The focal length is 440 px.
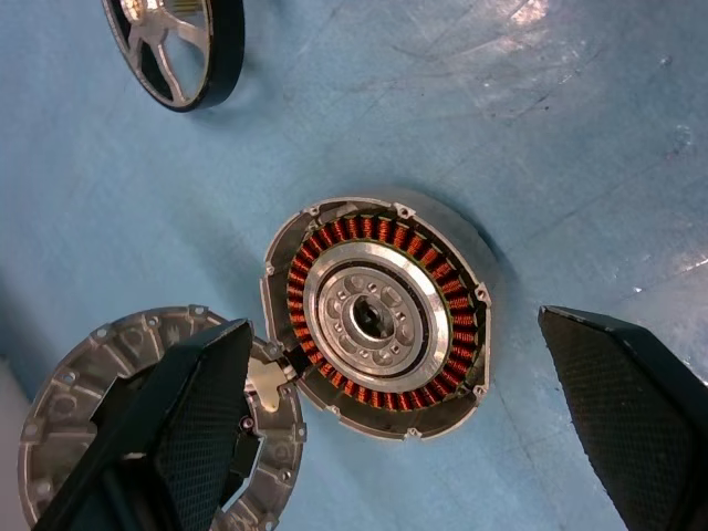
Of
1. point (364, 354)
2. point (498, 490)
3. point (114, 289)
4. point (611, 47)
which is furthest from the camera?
point (114, 289)

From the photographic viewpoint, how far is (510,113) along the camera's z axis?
0.14 m

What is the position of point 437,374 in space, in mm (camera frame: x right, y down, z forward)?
(30, 37, 156)

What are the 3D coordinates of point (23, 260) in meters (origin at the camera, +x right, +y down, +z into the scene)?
(-0.307, -0.009, 0.400)

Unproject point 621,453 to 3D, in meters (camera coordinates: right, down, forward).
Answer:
(0.047, 0.032, 0.076)

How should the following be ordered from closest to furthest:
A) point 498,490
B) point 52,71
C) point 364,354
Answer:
point 364,354
point 498,490
point 52,71

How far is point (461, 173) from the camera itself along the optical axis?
15.7 centimetres

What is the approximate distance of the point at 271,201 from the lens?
0.700 feet

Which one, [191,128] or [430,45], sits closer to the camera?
[430,45]

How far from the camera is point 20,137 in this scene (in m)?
0.33

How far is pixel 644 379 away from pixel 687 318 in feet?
0.29

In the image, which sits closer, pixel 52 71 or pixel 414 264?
pixel 414 264

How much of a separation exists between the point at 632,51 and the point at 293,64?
0.400ft

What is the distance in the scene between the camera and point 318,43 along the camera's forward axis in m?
0.17

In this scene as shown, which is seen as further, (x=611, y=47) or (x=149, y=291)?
(x=149, y=291)

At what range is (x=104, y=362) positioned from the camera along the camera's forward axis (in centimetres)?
14.0

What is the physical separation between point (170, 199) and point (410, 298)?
175mm

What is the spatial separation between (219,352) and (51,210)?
34.0 cm

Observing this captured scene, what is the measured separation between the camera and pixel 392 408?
0.562ft

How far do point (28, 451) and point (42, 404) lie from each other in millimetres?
14

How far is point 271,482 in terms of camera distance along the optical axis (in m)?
0.16

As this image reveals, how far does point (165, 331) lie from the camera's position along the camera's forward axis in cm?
15.0

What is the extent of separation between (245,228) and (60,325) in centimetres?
28.7
